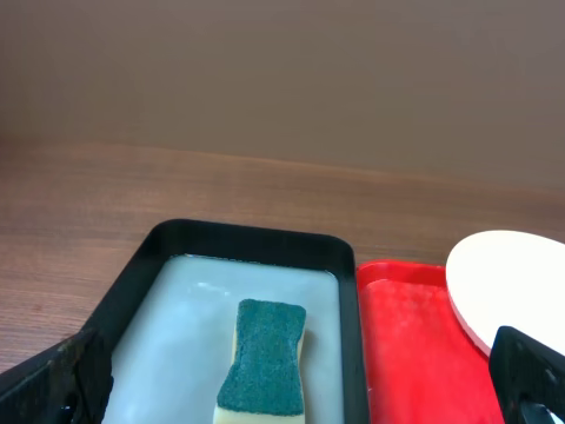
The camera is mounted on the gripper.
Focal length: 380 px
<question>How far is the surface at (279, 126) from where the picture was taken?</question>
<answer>about 23.2 inches</answer>
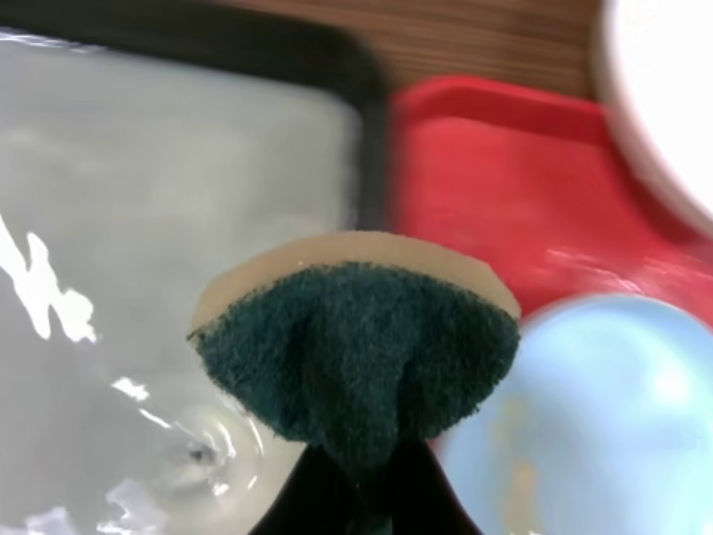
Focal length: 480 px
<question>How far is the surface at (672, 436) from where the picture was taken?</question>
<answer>about 9.8 inches</answer>
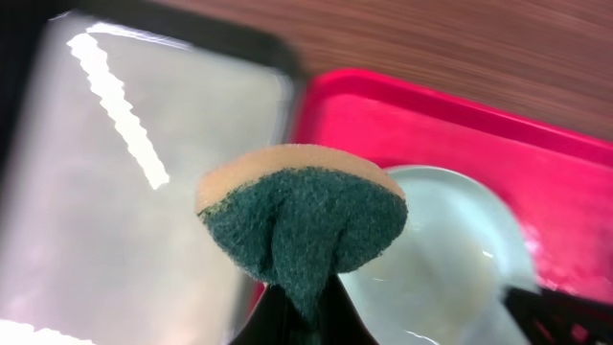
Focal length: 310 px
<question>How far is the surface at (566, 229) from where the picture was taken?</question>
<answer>about 10.2 inches</answer>
